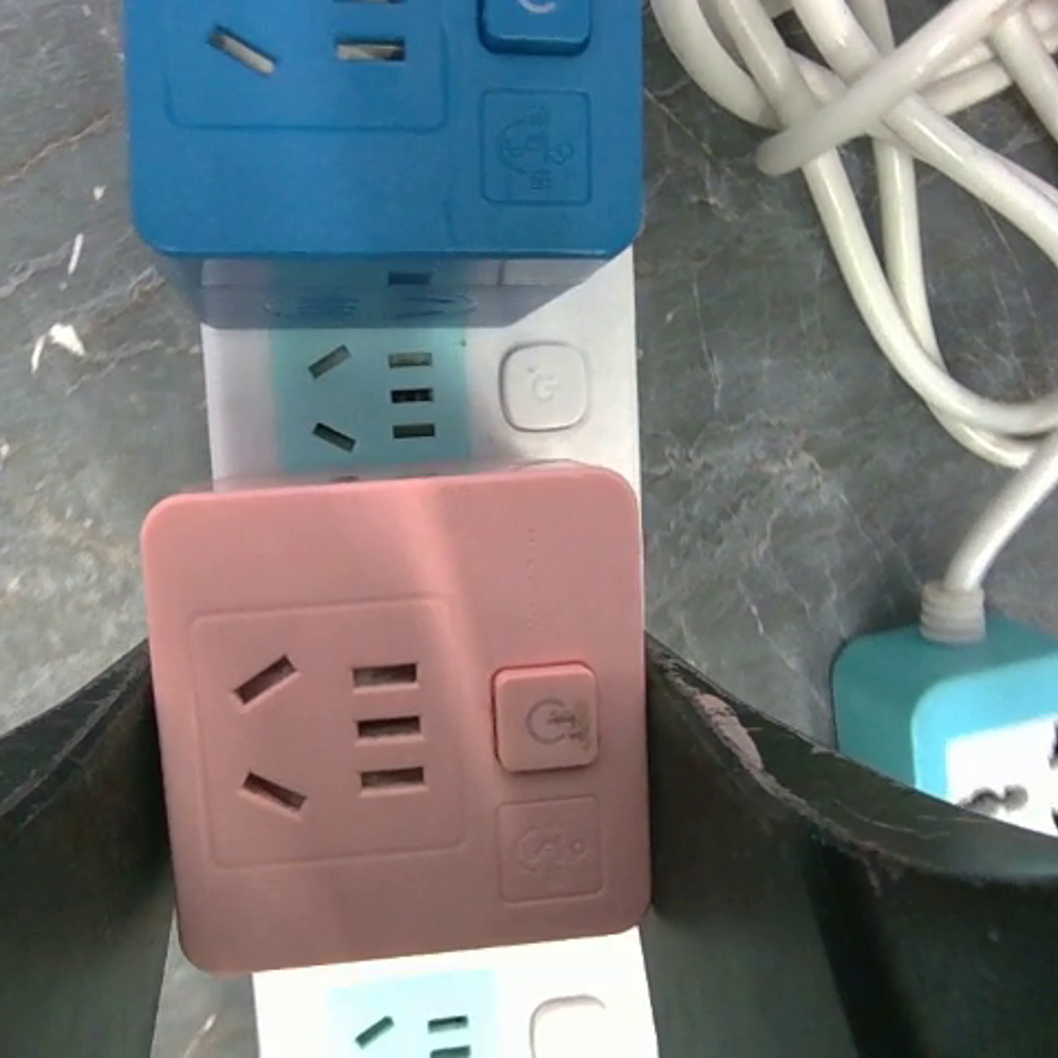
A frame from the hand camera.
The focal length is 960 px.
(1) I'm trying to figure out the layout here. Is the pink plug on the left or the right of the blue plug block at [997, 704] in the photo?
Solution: Left.
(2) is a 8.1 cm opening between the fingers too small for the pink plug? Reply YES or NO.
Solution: NO.
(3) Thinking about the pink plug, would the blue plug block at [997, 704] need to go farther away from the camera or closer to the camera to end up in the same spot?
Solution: Closer.
